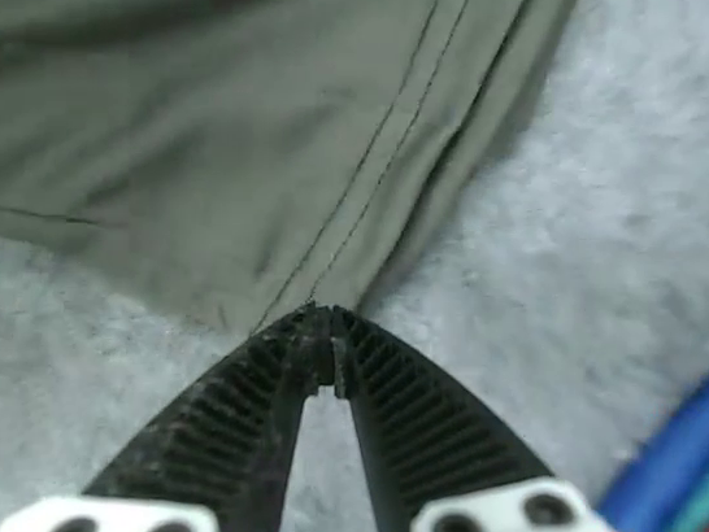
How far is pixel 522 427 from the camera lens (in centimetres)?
20.3

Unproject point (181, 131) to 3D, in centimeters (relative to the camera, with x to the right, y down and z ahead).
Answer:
(-5.0, -3.9, 17.0)

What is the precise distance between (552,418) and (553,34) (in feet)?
0.408

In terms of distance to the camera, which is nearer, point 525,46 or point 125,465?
point 125,465

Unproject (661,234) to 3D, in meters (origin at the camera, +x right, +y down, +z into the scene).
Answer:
(0.097, -0.010, 0.184)

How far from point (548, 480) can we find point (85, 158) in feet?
0.490

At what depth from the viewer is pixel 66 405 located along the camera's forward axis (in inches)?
7.76

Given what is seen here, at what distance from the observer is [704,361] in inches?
7.78

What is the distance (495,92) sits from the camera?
169mm

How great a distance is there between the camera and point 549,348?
0.638ft

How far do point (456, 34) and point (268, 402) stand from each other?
0.381 ft

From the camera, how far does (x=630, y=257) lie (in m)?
0.186

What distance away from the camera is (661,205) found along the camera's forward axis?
0.594ft

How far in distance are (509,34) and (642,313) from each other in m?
0.099

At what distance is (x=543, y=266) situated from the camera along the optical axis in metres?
0.186

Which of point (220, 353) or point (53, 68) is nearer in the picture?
point (53, 68)
